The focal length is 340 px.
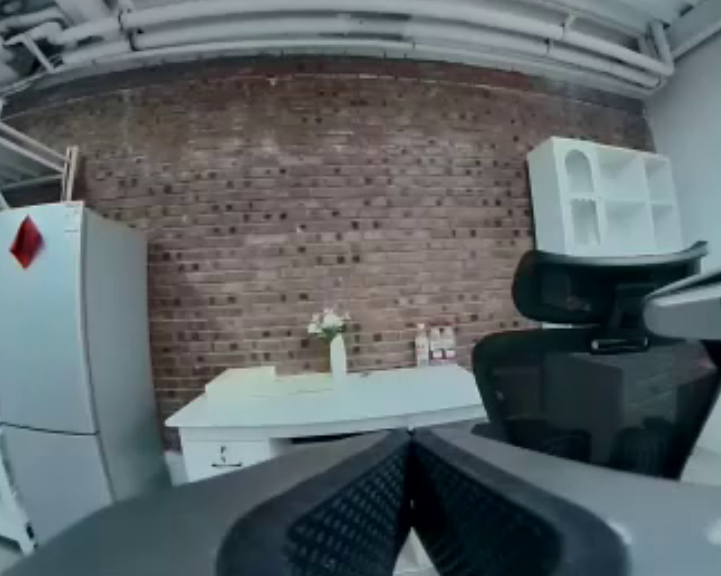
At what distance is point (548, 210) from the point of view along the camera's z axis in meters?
1.629

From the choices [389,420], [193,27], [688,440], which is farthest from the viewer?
[193,27]

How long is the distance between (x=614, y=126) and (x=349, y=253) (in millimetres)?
2176

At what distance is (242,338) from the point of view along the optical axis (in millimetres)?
1718

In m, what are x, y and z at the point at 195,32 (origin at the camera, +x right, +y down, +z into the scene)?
(-0.913, -1.309, 1.445)

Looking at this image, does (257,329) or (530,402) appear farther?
(257,329)

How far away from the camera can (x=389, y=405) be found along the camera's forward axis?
124.0cm

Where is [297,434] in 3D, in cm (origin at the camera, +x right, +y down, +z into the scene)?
(-22.5, 50.9, 114.3)

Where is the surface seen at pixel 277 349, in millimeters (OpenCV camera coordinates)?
(-425, 314, 1728)

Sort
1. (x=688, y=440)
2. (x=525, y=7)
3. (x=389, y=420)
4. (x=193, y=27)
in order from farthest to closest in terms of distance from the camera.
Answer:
(x=525, y=7), (x=193, y=27), (x=389, y=420), (x=688, y=440)

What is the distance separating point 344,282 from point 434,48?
4.759ft

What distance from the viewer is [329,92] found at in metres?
1.764

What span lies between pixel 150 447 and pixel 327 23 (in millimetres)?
2315

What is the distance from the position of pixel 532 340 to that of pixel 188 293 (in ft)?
5.452

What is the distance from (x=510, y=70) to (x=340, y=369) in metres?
2.143

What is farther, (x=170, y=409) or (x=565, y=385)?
(x=170, y=409)

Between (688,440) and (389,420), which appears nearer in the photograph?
(688,440)

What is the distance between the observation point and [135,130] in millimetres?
1688

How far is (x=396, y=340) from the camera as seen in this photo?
1768 millimetres

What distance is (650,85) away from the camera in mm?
1659

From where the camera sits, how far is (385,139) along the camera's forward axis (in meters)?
1.778

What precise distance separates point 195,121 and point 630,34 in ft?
10.143

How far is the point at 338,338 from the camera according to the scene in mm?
1642
